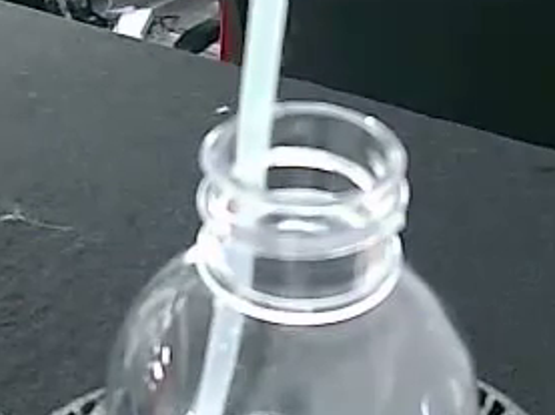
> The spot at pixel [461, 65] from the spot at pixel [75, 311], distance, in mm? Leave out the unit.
490
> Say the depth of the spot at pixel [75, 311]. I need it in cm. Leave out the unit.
40.2
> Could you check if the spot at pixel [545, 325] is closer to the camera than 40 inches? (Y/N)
Y
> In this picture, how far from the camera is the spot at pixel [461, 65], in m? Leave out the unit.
0.789
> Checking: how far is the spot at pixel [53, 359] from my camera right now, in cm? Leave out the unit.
37.6
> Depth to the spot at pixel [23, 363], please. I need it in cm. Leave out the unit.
37.4
